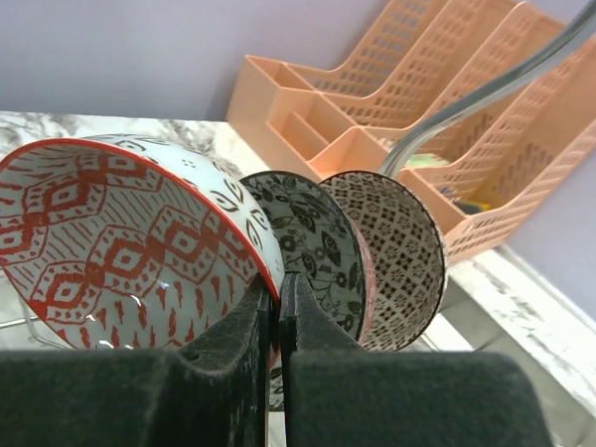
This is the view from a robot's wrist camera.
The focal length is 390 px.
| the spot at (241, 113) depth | 19.8 in |
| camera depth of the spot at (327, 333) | 3.4 in |
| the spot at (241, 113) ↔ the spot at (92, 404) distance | 19.7 in |
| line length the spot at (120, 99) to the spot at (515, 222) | 20.9 in |
